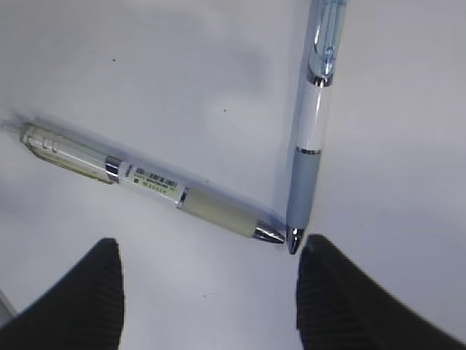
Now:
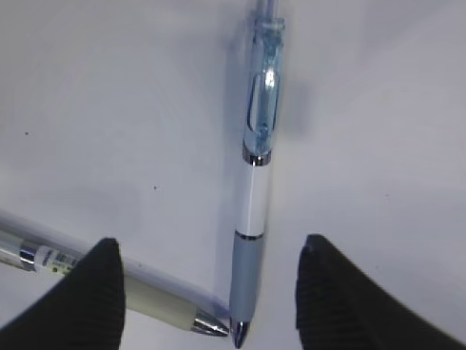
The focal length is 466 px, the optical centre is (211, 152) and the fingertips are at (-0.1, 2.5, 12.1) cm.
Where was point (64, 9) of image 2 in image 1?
out of view
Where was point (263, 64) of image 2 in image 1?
out of view
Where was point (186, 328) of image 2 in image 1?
[249, 235]
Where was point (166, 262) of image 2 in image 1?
[230, 178]
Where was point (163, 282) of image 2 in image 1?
[226, 197]
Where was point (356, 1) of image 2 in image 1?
out of view
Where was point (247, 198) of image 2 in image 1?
[309, 116]
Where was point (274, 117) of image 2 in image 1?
[338, 43]
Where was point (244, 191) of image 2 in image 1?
[306, 111]
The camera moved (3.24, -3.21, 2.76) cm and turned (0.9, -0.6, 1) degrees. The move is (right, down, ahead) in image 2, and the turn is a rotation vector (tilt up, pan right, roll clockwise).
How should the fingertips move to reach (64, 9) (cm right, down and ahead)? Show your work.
Same point in image 1: out of view, so can't triangulate
Depth by eye ≈ 17.8 cm
Right of the camera = (x - centre x) × depth / focal length = (64 - 211) × 17.8 / 466 = -5.6 cm
Down from the camera = (y - centre y) × depth / focal length = (9 - 152) × 17.8 / 466 = -5.5 cm
Offset = (right, down, depth) - fingertips = (-5.6, -5.5, 17.8) - (-0.1, 2.5, 12.1) = (-5.5, -8.0, 5.7) cm
If I closed now, would that point be between the fingertips? no
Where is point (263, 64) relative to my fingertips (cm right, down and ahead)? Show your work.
Same point in image 1: out of view, so can't triangulate
Depth by eye ≈ 16.9 cm
Right of the camera = (x - centre x) × depth / focal length = (263 - 211) × 16.9 / 466 = 1.9 cm
Down from the camera = (y - centre y) × depth / focal length = (64 - 152) × 16.9 / 466 = -3.2 cm
Offset = (right, down, depth) - fingertips = (1.9, -3.2, 16.9) - (-0.1, 2.5, 12.1) = (2.0, -5.7, 4.8) cm
If I closed now, would that point be between the fingertips? no
